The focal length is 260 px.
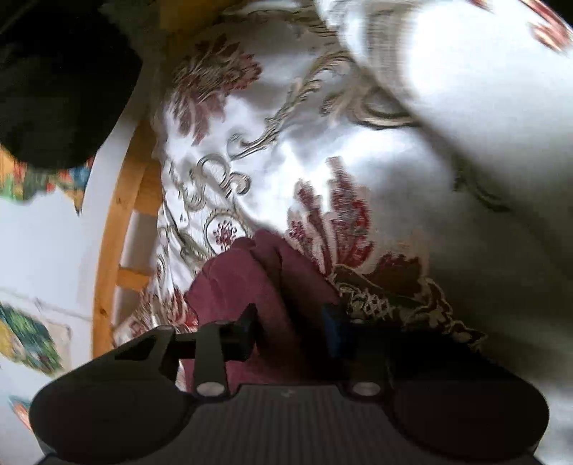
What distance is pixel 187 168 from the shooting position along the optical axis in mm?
325

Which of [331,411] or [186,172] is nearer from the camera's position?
[331,411]

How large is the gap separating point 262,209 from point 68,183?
59.1 centimetres

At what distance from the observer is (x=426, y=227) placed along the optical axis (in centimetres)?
7.7

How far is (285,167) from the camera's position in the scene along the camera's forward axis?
16.5 centimetres

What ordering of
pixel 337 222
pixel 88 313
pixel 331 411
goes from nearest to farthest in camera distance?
1. pixel 331 411
2. pixel 337 222
3. pixel 88 313

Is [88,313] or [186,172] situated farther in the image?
[88,313]

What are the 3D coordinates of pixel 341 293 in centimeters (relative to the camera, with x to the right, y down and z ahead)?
(2.6, 2.2, 12.8)

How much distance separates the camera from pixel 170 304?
14.94 inches

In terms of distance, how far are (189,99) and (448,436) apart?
0.363 meters

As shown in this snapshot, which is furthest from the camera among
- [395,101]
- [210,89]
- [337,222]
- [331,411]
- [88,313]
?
[88,313]

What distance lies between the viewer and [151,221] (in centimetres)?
54.0

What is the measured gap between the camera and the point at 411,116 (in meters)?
0.067

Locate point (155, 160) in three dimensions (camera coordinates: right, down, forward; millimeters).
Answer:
(-282, -185, 483)

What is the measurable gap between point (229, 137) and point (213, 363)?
0.232 metres

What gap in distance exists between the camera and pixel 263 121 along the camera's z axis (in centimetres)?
21.3

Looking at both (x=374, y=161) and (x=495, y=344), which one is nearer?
(x=495, y=344)

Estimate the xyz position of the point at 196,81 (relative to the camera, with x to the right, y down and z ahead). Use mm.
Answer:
(-117, -209, 269)

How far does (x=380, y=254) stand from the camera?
0.103 meters

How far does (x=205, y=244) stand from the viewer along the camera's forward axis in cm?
32.1

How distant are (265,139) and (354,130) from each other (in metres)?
0.128

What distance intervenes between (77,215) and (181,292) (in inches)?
16.69

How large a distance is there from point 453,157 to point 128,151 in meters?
0.577
